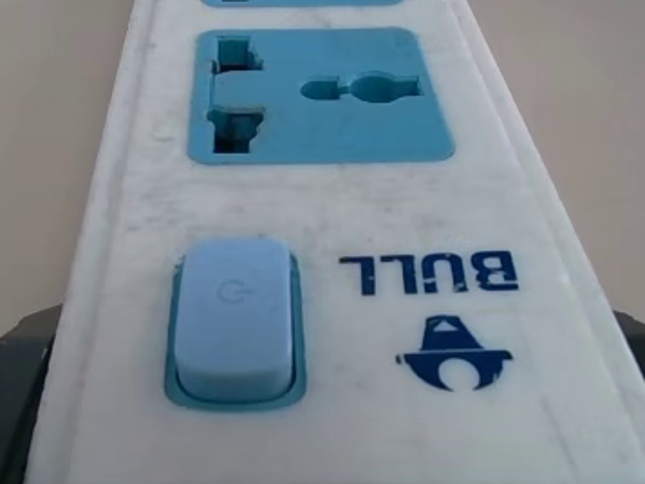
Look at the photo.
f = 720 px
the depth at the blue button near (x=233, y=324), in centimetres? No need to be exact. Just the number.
6
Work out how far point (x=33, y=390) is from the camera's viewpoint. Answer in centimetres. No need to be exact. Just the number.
7
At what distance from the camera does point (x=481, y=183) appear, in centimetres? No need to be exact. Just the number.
8
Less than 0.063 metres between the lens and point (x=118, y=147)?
No.
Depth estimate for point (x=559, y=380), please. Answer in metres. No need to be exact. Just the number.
0.07
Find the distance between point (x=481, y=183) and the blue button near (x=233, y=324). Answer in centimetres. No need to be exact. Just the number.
3
